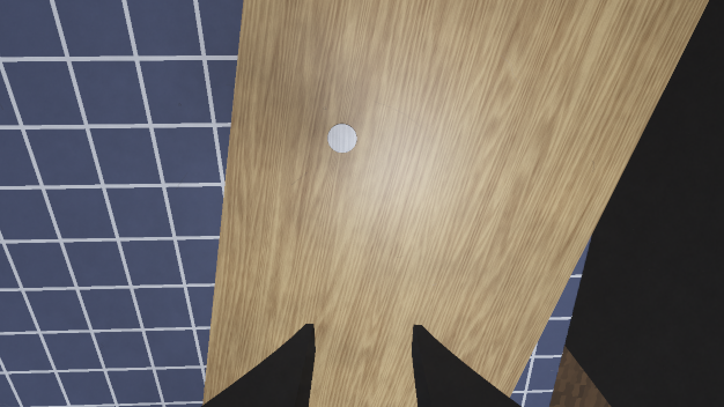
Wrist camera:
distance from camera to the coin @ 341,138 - 23.1 cm
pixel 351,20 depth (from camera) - 20.9 cm
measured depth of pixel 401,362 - 30.3 cm
